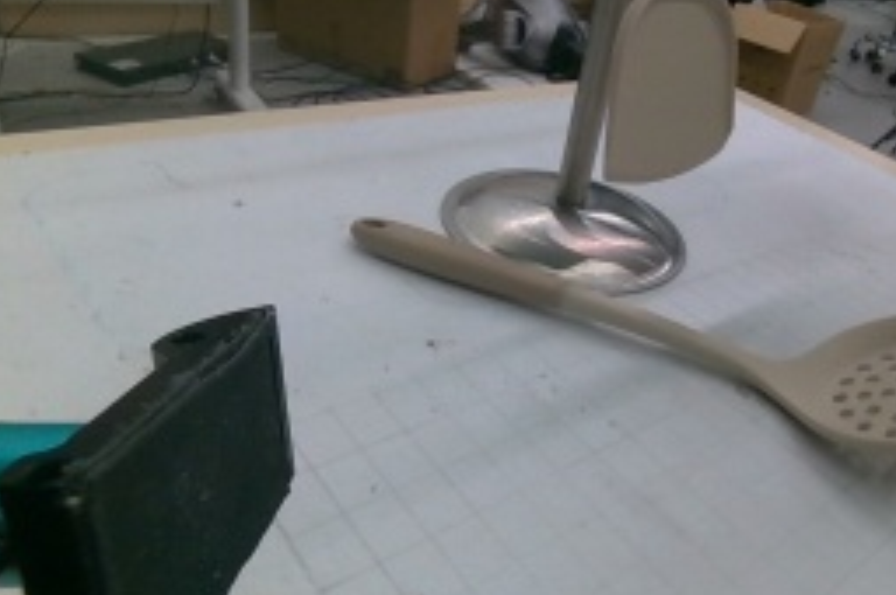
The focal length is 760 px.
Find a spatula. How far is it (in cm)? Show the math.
Pixel: (670, 68)
Edge pixels: (619, 30), (734, 35)
Span in pixels = sqrt((734 - 619)**2 + (35 - 30)**2) = 115 px
Real span ~ 5.7 cm
Distance = focal length * real span / span in pixels = 760 * 5.7 / 115 = 37.7 cm
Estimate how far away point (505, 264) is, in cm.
38.1
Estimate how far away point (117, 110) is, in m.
1.921
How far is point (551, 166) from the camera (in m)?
0.539
